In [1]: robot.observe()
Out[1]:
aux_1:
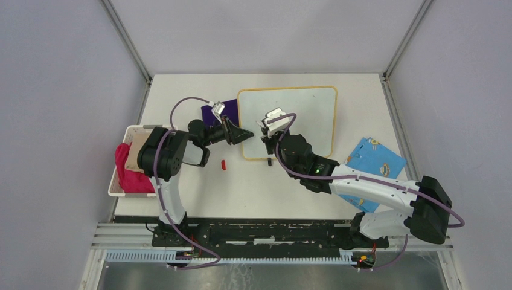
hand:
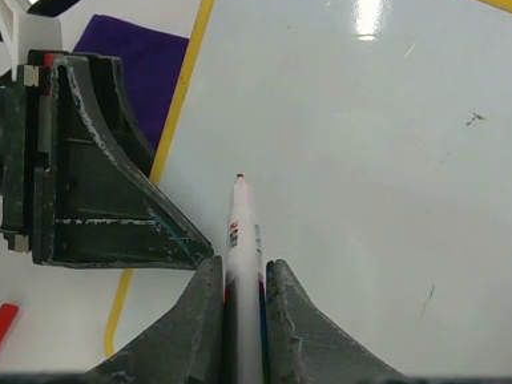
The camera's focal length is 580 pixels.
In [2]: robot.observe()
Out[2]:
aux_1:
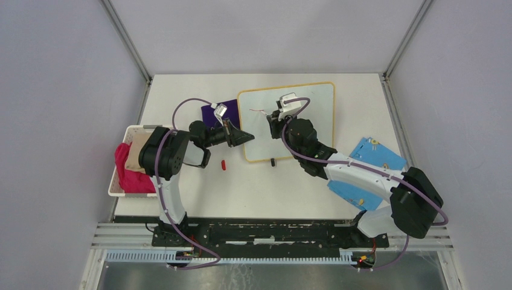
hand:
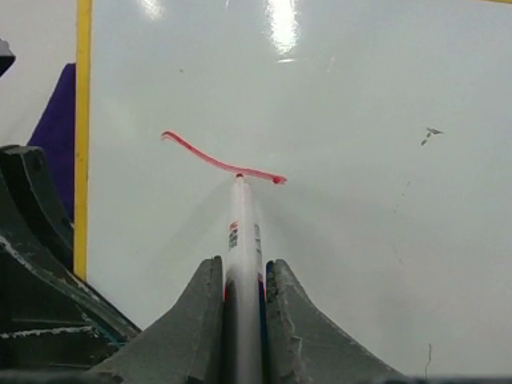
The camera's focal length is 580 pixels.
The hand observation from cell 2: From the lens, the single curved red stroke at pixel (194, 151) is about 21.9 cm away.
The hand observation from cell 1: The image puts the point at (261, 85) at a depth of 28.4 cm.
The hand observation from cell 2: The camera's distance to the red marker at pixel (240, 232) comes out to 16.4 cm.
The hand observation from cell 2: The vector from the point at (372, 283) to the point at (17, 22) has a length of 50.5 cm.
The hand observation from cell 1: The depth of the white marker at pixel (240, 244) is 16.1 cm.
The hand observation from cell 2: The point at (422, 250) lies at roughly 21.0 cm from the camera.
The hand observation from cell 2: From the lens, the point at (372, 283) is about 21.9 cm away.
